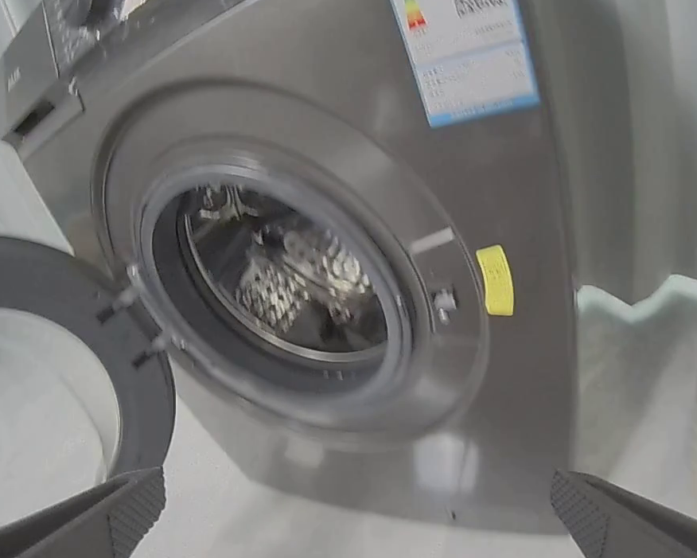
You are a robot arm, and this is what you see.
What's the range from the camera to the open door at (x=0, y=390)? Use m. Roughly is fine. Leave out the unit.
0.39

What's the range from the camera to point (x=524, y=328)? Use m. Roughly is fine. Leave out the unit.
0.31

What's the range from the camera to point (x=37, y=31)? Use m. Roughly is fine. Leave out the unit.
0.31

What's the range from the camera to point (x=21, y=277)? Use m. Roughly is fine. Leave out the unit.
0.40

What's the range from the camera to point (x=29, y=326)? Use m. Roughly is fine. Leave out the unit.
0.41

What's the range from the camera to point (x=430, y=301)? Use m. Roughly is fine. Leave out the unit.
0.34

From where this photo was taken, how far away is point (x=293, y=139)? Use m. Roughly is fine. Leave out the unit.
0.29

